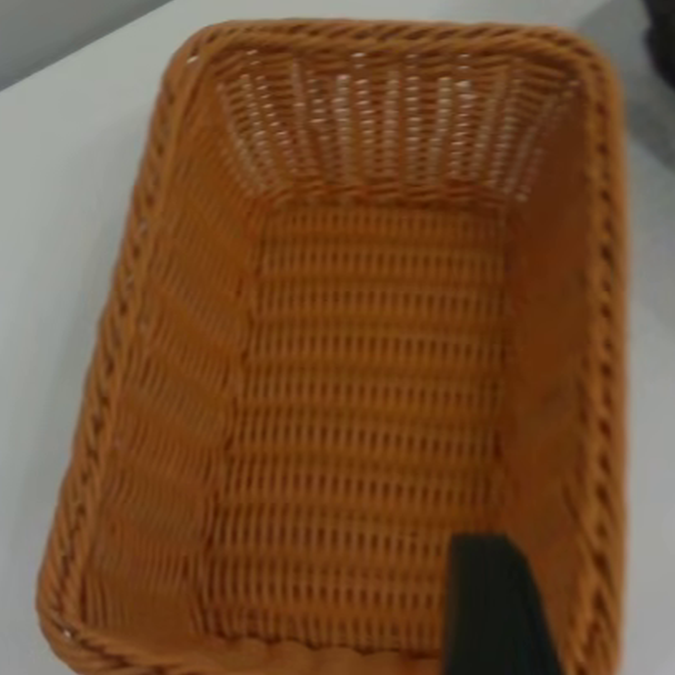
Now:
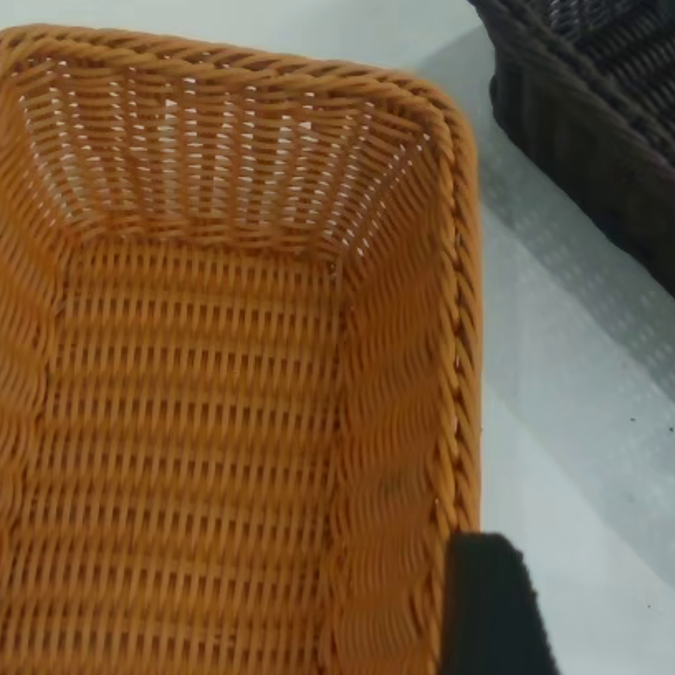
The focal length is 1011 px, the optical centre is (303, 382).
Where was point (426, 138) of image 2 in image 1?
[572, 84]
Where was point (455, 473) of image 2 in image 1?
[603, 376]
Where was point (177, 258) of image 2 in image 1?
[356, 215]
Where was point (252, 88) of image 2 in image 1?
[413, 56]
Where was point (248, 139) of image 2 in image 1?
[413, 102]
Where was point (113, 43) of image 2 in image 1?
[292, 30]
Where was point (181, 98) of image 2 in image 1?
[351, 72]
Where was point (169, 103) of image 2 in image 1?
[342, 77]
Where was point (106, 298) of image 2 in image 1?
[296, 253]
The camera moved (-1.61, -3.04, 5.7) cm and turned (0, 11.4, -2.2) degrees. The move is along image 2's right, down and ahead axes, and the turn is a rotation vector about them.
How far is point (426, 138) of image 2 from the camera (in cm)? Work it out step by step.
Match in image 1: (572, 84)
Lens distortion: small
Corrected for the turn = (572, 84) rotated by (0, -11.4, 2.2) degrees = (376, 100)
Shift in x = 376 − 426 = -50 px
Pixels from centre = 376 − 303 = 73 px
Depth = (focal length × move right − pixels from centre × move ahead) ÷ shift = (1011 × (-1.61) − 73 × 5.7) ÷ (-50) = (-1627.71 − 416.1) ÷ (-50) = -2043.81 ÷ (-50) = 40.9 cm
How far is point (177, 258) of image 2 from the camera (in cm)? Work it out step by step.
Match in image 1: (356, 215)
Lens distortion: small
Corrected for the turn = (356, 215) rotated by (0, -11.4, 2.2) degrees = (160, 212)
Shift in y = 212 − 258 = -46 px
Pixels from centre = 212 − 382 = -170 px
Depth = (focal length × move down − pixels from centre × move ahead) ÷ shift = (1011 × (-3.04) − (-170) × 5.7) ÷ (-46) = (-3073.44 − (-969)) ÷ (-46) = -2104.44 ÷ (-46) = 45.7 cm
